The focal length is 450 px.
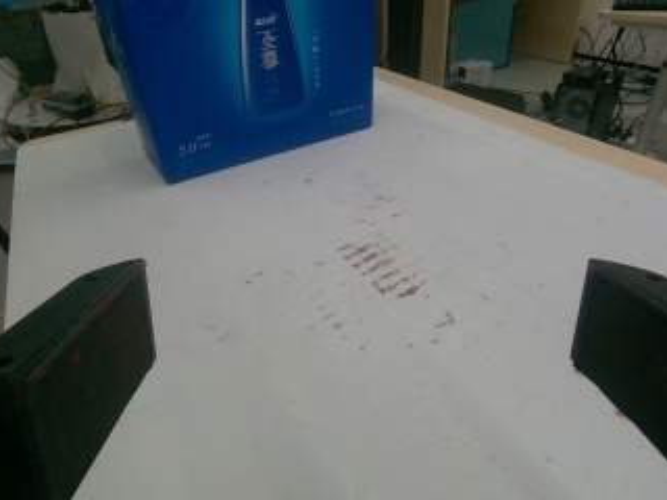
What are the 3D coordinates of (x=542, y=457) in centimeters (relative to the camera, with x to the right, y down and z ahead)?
(6.9, 6.8, 15.0)

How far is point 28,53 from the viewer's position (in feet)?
8.982

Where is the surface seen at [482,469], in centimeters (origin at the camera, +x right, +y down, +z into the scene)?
(4.9, 7.2, 14.9)

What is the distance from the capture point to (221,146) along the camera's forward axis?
36.7 centimetres

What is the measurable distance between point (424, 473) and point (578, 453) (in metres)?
0.051

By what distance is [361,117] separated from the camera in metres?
0.414

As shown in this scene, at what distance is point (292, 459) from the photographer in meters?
0.159

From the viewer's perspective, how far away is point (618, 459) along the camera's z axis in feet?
0.484

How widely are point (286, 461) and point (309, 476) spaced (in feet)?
0.033

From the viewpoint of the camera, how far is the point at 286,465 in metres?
0.157

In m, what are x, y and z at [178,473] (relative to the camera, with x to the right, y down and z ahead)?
(-0.056, 0.080, 0.160)

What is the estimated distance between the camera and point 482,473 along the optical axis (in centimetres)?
14.8

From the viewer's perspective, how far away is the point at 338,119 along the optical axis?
1.334 ft

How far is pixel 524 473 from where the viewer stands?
14.6 centimetres
